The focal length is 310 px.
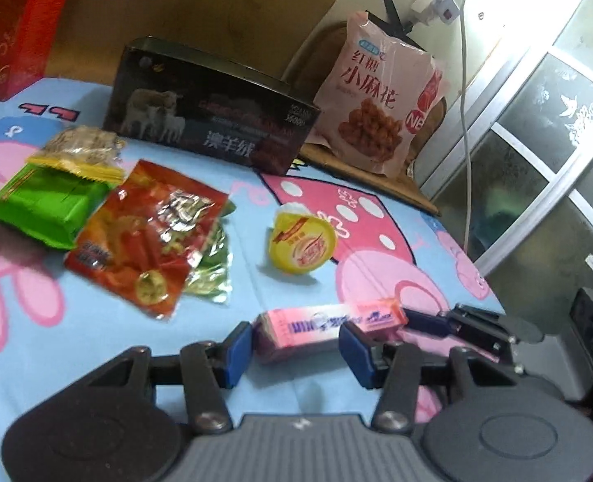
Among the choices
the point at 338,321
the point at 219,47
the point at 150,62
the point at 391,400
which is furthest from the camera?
the point at 219,47

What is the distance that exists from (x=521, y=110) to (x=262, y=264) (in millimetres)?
682

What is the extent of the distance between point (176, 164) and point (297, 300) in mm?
158

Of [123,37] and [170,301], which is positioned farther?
[123,37]

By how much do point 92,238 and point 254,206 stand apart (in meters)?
0.142

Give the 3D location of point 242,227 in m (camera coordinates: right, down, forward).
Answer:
(-0.041, -0.011, 0.230)

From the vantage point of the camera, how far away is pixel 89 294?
0.418 feet

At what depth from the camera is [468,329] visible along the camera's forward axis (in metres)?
0.204

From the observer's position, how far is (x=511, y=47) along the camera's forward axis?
47.7 centimetres

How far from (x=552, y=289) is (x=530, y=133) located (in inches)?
13.15

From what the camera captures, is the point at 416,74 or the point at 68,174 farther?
the point at 416,74

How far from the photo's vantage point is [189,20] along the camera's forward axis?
0.319 m

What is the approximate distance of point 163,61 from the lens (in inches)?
8.22

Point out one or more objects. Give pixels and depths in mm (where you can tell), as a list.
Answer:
- green packet [43,205]: 121 mm
- red foil packet [146,238]: 151 mm
- tall gift box [2,36]
- wooden seat [374,179]: 463 mm
- yellow-lidded cup [302,242]: 205 mm
- long pink box [314,324]: 161 mm

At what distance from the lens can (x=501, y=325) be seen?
0.203 meters

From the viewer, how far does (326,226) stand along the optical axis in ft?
0.687

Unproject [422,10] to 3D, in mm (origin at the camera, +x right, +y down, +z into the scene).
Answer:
(207, -391, 375)

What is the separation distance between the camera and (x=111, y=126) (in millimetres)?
229
